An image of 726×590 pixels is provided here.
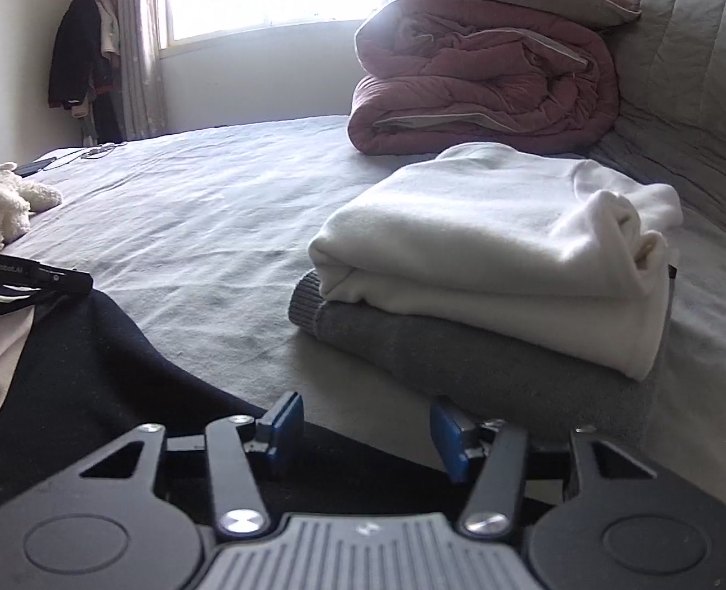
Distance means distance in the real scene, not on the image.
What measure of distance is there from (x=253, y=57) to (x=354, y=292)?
2.42 meters

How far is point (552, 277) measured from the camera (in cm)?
13.7

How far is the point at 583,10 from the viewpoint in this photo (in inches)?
21.60

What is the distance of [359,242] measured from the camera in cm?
19.8

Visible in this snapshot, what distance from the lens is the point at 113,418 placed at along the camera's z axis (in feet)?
0.51

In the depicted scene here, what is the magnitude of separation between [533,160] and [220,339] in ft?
0.77

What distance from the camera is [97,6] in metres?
1.70

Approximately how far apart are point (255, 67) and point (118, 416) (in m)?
2.46

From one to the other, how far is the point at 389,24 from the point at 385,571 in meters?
0.79

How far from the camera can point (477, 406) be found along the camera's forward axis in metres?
0.17

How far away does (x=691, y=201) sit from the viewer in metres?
0.38

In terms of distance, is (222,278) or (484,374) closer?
(484,374)

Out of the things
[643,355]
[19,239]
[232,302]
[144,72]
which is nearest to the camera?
[643,355]

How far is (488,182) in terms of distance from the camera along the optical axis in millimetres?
221

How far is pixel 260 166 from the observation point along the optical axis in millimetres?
663

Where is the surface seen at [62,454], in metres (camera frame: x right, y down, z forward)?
(-0.136, 0.071, 0.141)

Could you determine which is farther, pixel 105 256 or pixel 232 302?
pixel 105 256

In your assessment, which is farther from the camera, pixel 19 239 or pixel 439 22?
pixel 439 22

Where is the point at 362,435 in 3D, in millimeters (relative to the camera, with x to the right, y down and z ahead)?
(0, 62, 178)

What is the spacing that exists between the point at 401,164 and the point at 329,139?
0.892 feet

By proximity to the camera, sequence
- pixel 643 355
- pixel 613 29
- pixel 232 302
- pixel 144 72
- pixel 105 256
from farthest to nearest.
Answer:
pixel 144 72
pixel 613 29
pixel 105 256
pixel 232 302
pixel 643 355

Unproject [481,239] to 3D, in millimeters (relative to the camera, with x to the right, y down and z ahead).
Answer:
(47, -22, 159)

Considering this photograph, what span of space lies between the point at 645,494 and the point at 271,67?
2.54m
